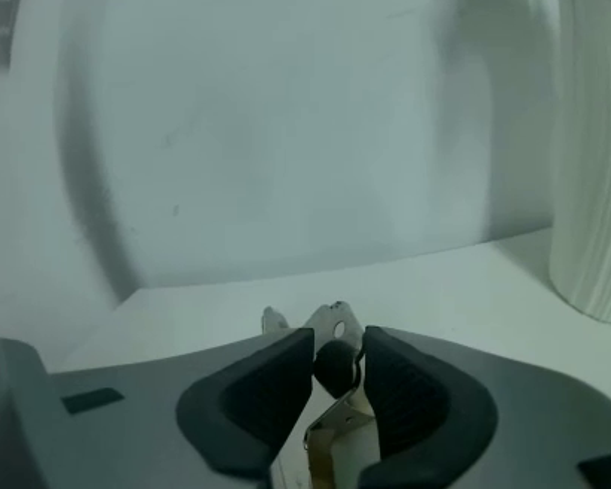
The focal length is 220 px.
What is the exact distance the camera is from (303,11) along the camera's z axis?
130 millimetres

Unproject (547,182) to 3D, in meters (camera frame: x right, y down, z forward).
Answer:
(0.218, -0.051, 0.129)

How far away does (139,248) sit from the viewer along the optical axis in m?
0.351

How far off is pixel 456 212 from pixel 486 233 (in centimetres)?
4.0

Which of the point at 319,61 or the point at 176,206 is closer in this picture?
the point at 319,61

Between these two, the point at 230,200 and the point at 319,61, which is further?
the point at 230,200

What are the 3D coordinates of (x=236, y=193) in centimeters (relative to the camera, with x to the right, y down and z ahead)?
(-7.5, -5.3, 23.6)

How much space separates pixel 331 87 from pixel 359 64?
29 mm

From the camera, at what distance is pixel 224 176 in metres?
0.231

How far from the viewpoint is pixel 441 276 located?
16.1 cm

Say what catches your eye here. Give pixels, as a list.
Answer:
- metal clip [337, 452]

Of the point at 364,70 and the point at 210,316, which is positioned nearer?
the point at 364,70

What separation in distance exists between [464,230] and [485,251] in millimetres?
31

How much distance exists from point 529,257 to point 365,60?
0.675ft

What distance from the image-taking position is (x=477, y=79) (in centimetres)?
11.5

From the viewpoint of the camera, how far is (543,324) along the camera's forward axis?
8.5 centimetres

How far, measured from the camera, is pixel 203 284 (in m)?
0.332

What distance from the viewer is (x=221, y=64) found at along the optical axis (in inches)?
6.77
